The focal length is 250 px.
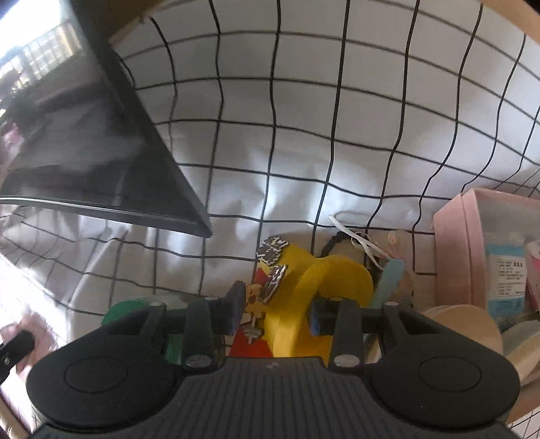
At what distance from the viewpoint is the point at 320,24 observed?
13.1cm

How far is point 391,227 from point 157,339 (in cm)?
19.0

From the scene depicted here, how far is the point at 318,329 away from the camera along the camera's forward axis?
9.5 cm

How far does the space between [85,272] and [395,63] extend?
0.299m

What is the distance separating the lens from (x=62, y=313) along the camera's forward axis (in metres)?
0.161

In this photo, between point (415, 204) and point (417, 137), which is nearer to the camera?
point (417, 137)

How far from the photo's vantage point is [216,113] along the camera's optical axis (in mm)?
189

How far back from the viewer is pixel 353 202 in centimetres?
19.0

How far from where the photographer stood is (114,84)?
6.5 centimetres

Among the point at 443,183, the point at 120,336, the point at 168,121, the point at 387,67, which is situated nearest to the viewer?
the point at 120,336

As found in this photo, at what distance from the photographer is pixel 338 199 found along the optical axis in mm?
193

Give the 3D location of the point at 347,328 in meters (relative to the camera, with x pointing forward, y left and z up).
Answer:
(0.070, -0.024, -0.033)

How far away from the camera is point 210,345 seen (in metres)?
0.061

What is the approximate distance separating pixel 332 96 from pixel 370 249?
123 millimetres

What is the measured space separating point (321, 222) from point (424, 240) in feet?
0.321

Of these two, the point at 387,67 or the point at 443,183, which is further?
the point at 443,183

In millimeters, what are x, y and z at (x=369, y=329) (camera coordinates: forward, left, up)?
(81, -37, -39)

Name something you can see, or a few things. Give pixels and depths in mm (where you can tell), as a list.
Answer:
- pale blue strip [388,280]
- beige round lid [473,324]
- pink box [473,253]: 148 mm
